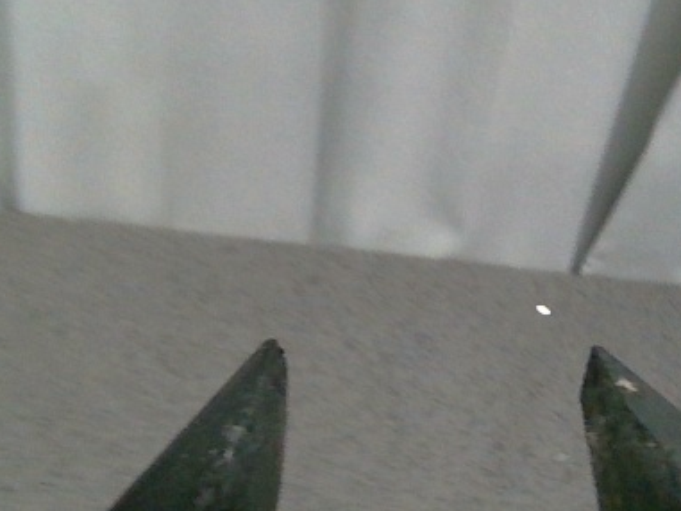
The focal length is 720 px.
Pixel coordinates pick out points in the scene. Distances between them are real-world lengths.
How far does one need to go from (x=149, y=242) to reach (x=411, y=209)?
0.175 meters

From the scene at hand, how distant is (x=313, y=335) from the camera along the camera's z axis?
0.426 meters

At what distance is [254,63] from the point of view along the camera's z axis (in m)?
0.407

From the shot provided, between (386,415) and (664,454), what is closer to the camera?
(664,454)

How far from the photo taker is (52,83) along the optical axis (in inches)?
16.58

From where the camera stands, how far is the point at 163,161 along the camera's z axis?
45.1cm

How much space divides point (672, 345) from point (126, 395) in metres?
0.336

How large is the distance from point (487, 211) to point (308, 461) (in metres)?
0.208

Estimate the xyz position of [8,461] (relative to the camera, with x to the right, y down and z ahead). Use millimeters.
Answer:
(-156, 97, 341)

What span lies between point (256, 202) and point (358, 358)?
127 millimetres

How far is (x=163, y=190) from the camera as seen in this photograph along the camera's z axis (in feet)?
1.529

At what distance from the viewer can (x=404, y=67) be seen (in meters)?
0.413

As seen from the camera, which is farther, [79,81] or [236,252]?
[236,252]

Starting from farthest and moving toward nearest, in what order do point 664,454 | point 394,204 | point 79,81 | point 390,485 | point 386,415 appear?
point 394,204 > point 79,81 > point 386,415 > point 390,485 > point 664,454

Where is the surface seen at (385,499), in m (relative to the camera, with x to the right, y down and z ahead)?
(0.022, 0.118, 0.346)

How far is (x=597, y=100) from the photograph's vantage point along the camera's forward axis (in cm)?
41.5

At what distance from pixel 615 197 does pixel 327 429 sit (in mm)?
244

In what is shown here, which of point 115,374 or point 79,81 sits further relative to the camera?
point 79,81

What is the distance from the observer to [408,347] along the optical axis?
1.402ft

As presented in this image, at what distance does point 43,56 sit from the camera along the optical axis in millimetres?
411

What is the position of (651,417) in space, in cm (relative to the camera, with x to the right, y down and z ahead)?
(3.5, 1.8, 8.0)

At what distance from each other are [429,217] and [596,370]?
0.387 m

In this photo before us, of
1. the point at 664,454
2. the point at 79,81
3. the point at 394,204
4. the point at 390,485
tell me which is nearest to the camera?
the point at 664,454
